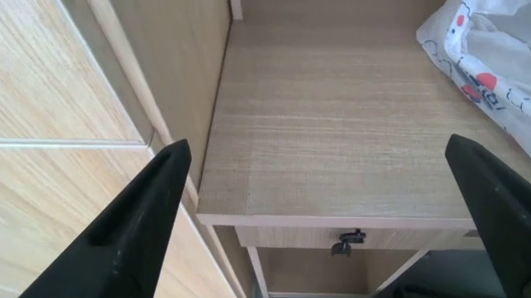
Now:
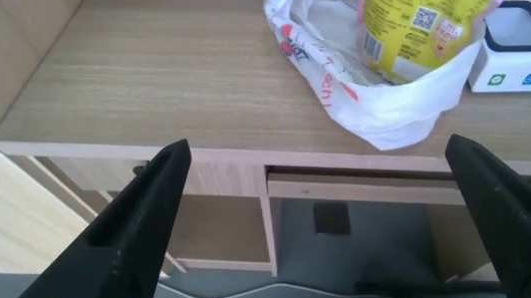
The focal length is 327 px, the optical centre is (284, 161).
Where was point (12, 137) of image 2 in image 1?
[218, 210]
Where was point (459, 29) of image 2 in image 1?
out of view
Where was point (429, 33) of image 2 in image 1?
out of view
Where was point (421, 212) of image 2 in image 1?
hidden
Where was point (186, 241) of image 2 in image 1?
[274, 274]
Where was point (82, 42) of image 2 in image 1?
[253, 87]
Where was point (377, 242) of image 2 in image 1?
[457, 263]
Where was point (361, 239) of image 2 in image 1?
[441, 261]
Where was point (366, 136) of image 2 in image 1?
out of view
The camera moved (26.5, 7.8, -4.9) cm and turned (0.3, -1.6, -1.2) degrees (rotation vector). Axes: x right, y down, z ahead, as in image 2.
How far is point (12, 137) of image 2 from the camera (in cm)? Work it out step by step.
In image 1: (218, 210)
Lens distortion: small
Corrected for the turn = (218, 210) rotated by (-0.3, 1.6, 1.2) degrees = (226, 210)
Parallax in x = 226 − 12 = 214 px
Pixels from centre = 226 − 284 = -58 px
Depth = (focal length × move right − pixels from centre × move ahead) / parallax = (327 × 26.5 − (-58) × (-4.9)) / 214 = (8665.5 − 284.2) / 214 = 8381.3 / 214 = 39.2 cm
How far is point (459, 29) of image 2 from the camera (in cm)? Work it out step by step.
In image 1: out of view, so can't triangulate
Depth ≈ 35.0 cm
